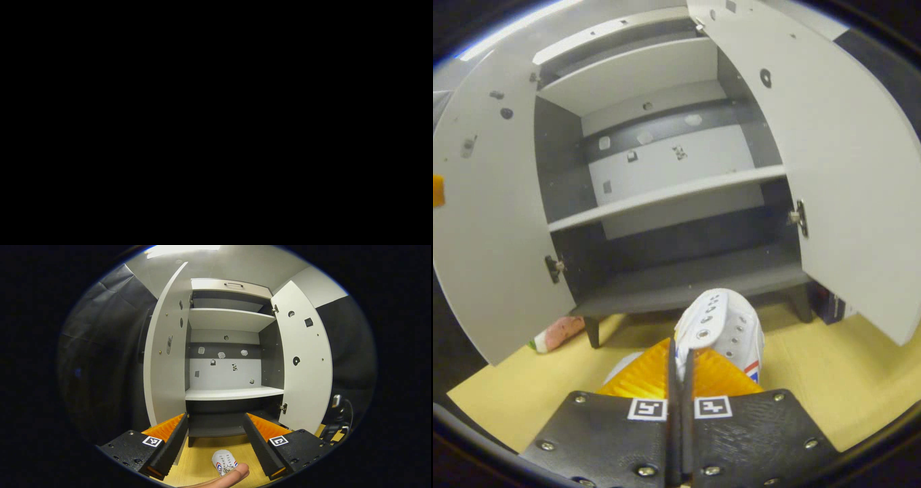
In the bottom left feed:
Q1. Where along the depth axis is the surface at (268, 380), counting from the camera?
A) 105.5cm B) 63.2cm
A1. B

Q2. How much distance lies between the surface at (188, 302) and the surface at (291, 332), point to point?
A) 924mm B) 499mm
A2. B

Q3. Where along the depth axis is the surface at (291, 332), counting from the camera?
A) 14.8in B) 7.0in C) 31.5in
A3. A

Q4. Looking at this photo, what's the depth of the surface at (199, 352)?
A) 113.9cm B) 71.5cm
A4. B

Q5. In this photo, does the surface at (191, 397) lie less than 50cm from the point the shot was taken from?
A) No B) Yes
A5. B

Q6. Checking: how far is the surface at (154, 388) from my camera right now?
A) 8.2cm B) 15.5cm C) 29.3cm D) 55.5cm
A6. B

